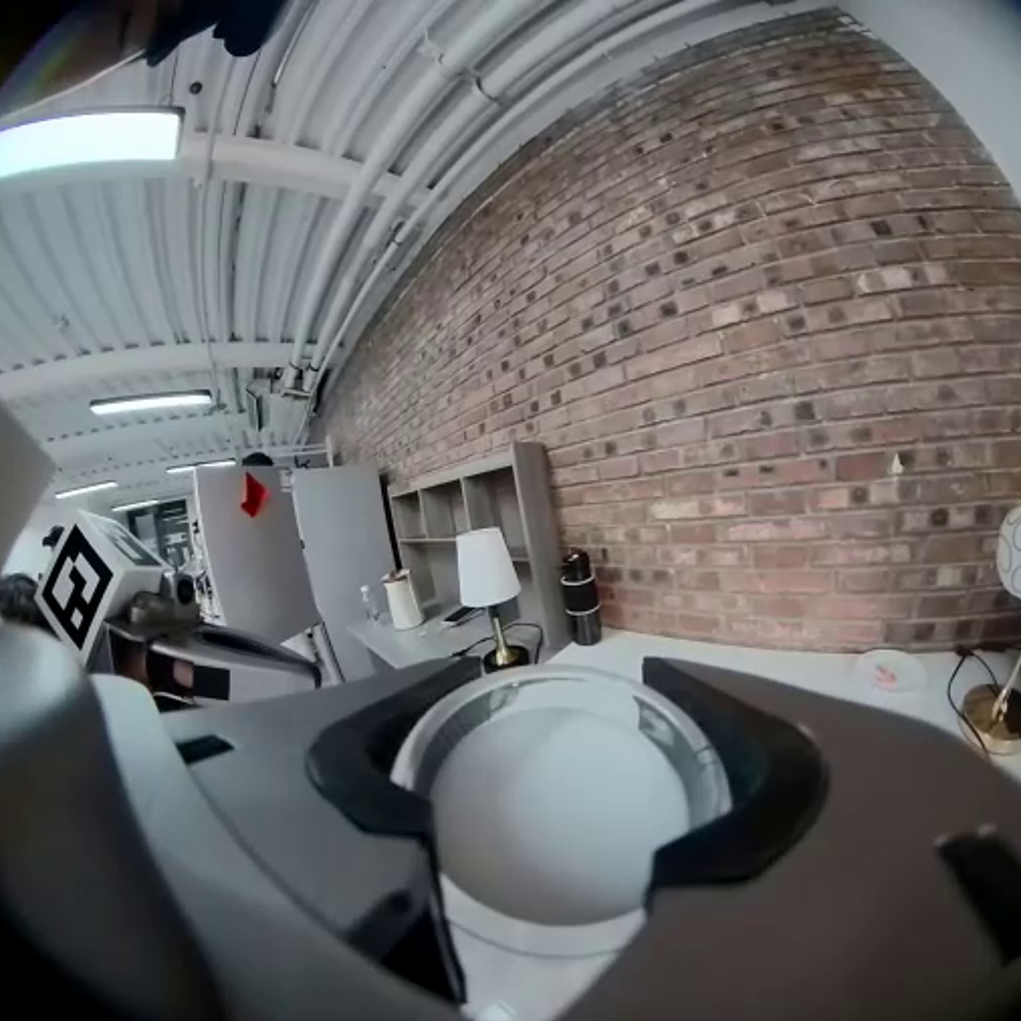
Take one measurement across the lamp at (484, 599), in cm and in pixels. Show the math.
True span ~ 13.5 cm
Opposite edges: (463, 604), (517, 593)
Apparent span = sqrt((517 - 463)**2 + (604 - 593)**2) = 55 px
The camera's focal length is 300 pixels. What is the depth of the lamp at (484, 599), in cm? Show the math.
Depth = focal length * true span / apparent span = 300 * 13.5 / 55 = 73.6 cm
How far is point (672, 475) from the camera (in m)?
0.691
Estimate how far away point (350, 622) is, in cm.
149.7
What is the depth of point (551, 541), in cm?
92.2
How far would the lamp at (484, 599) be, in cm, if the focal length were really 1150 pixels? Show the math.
Depth = focal length * true span / apparent span = 1150 * 13.5 / 55 = 282.3 cm
